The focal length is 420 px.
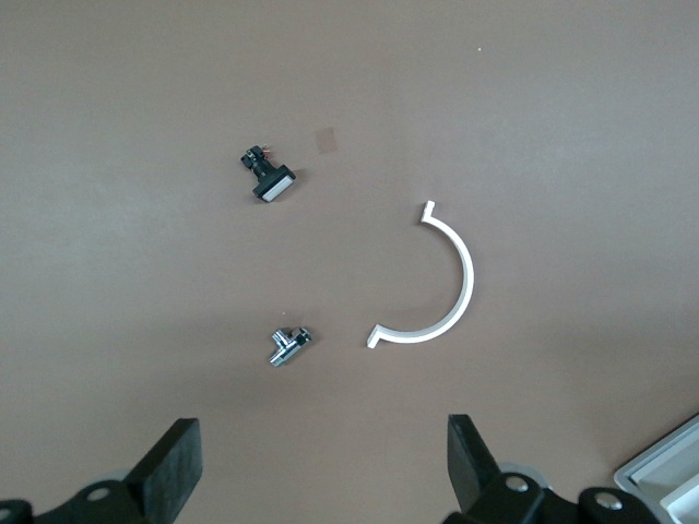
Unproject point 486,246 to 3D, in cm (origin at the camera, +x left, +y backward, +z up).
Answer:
(-16.6, -52.6, 2.6)

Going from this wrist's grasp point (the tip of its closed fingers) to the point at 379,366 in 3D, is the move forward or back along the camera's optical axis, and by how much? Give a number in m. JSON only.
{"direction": "forward", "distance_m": 0.381}

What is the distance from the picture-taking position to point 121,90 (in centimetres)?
52.9

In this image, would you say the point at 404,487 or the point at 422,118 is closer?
the point at 422,118

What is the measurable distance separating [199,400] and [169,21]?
0.484m

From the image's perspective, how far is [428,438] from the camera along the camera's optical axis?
55.0 cm

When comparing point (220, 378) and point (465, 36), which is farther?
point (220, 378)

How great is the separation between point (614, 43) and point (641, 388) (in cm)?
42.5

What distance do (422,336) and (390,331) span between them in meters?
0.040

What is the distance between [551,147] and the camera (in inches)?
20.16

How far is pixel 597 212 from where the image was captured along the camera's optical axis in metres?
0.516

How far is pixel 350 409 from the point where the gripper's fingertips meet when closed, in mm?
407

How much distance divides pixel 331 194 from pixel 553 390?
1.233 ft

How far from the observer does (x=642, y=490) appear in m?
0.513

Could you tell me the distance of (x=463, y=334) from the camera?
53.7 cm

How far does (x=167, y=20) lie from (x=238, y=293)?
351 mm

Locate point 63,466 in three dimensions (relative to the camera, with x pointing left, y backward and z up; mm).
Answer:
(397, -577, -275)

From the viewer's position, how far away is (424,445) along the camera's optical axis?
21.71 inches

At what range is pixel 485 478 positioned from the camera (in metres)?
0.112

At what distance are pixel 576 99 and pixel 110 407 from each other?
71.7cm

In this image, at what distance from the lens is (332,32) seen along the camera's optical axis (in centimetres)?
51.2

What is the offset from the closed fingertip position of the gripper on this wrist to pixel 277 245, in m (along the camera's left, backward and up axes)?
(0.085, -0.373, 0.090)

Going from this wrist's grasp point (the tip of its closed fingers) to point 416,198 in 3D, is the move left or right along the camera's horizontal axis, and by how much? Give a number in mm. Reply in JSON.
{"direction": "right", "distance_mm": 89}

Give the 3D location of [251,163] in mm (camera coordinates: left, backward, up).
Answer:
(125, -521, 128)
